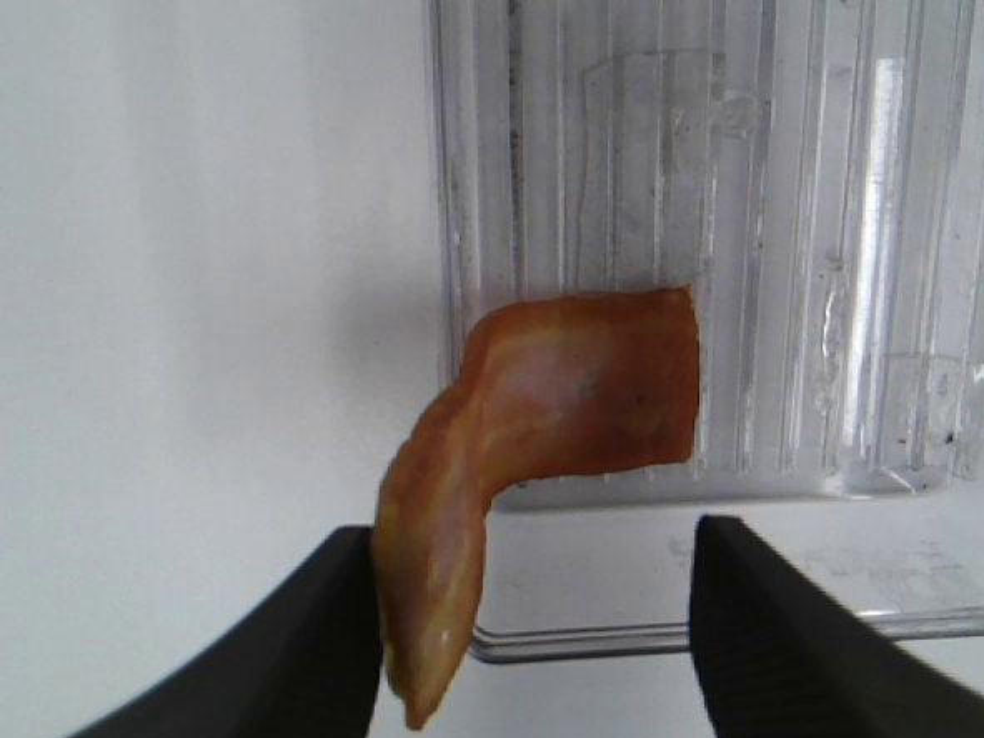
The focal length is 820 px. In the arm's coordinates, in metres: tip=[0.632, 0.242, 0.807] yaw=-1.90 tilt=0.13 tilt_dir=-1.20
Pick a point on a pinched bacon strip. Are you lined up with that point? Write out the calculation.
Pinched bacon strip: at (575, 383)
Spot straight below the gripper: (496, 426)
Gap right in the image ≈ 0.019 m
Gap up in the image ≈ 0.007 m
Image right, in the arm's axes = (cos(yaw), sin(yaw)) = (cos(-1.90), sin(-1.90)) = (-0.323, -0.946)
Image up, in the arm's axes = (-sin(yaw), cos(yaw)) = (0.946, -0.323)
Move = gap right × image right + gap up × image up = 0.019 × (-0.323, -0.946) + 0.007 × (0.946, -0.323) = (0.000, -0.020) m
Goal = tip + move = (0.632, 0.242) + (0.000, -0.020) = (0.632, 0.222) m
Length of the move = √(0.000² + (-0.020)²) = 0.02000 m
Lined up (within 0.02 m)? 0.02000 ≥ 0.02, so no
